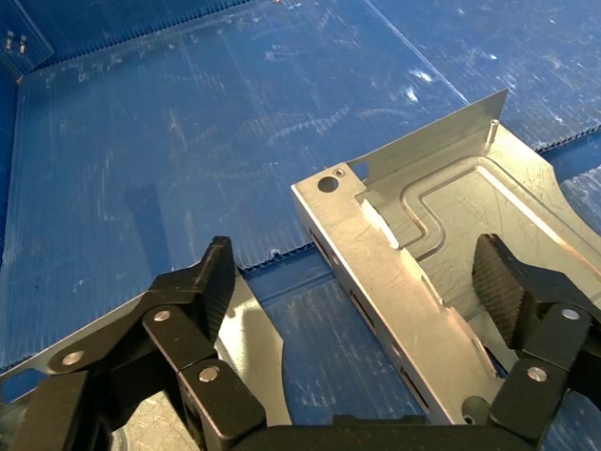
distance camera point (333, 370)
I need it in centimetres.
Approximately 15.0cm.

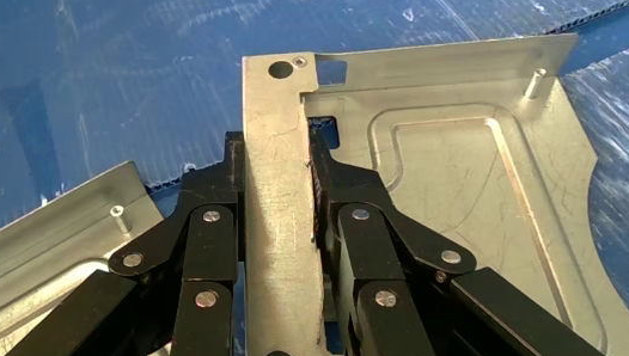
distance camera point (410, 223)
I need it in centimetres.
Approximately 12.3cm.

